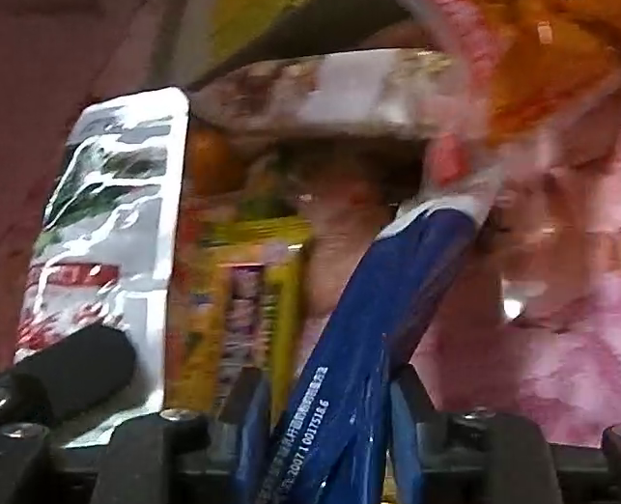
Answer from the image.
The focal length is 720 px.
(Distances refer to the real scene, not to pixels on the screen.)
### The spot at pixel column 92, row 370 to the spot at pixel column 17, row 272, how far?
38.5 centimeters

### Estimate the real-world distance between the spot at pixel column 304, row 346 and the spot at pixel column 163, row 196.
10.0 centimeters

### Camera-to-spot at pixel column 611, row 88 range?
21.7 centimeters

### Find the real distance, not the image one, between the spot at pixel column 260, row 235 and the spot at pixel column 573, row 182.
13.5 centimeters

